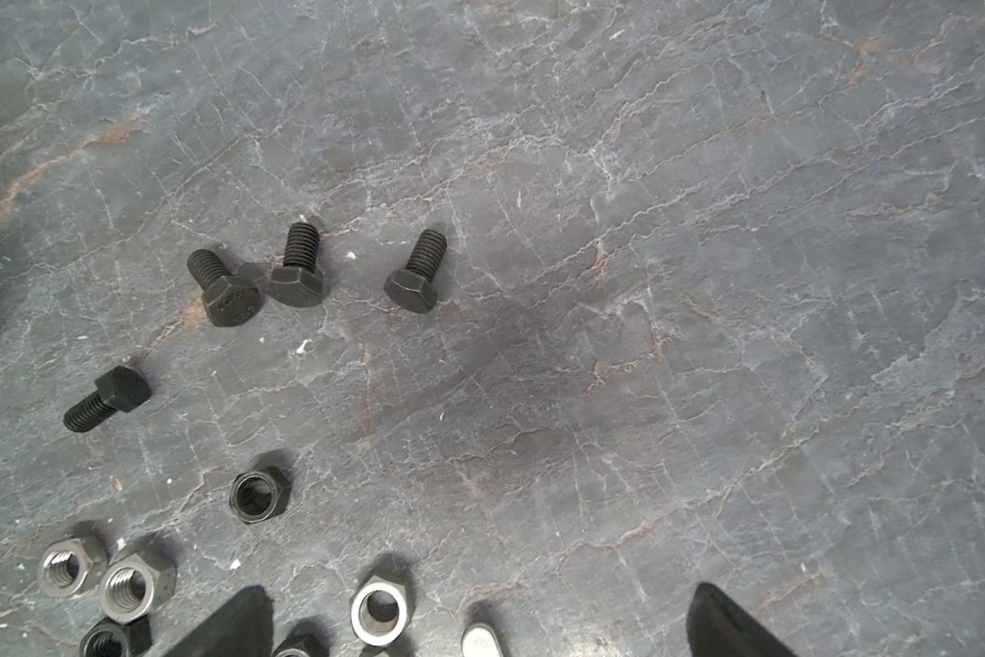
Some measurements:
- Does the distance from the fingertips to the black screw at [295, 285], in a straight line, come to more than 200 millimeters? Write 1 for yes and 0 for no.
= 0
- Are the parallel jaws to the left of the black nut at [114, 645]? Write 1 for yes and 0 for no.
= 0
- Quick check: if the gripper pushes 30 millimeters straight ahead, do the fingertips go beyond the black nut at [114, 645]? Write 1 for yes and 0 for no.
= 0
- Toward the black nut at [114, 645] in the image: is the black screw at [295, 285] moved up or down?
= down
